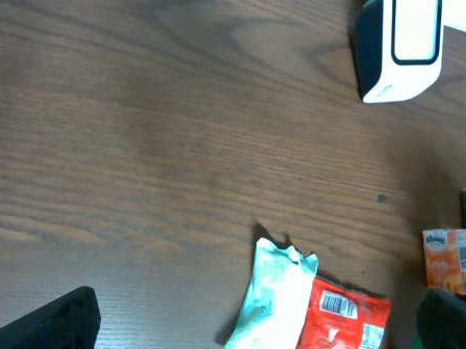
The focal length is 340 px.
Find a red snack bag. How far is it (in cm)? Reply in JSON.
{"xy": [346, 316], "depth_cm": 36.3}
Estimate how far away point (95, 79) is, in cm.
34.3
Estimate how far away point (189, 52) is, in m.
0.38
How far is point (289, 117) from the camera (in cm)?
40.6
